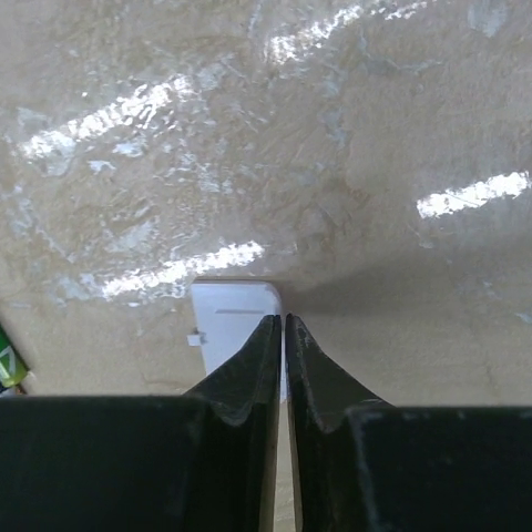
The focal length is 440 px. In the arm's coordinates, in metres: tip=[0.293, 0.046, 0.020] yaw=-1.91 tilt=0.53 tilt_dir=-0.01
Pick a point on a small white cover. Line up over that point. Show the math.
Small white cover: at (233, 321)
Where the gripper would land: (287, 310)
Offset right in the picture ≈ -0.020 m
Offset up in the picture ≈ -0.006 m
Picture right, in the arm's axes = (cos(yaw), sin(yaw)) = (cos(-1.91), sin(-1.91)) = (-0.333, -0.943)
Picture up, in the arm's axes = (-sin(yaw), cos(yaw)) = (0.943, -0.333)
Move = offset right × picture right + offset up × picture up = -0.020 × (-0.333, -0.943) + (-0.006) × (0.943, -0.333) = (0.001, 0.021) m
Goal = tip + move = (0.293, 0.046) + (0.001, 0.021) = (0.294, 0.067) m
Length of the move = √(0.001² + 0.021²) = 0.021 m
Lined up before the move (within 0.02 m)? 0.021 ≥ 0.02, so no
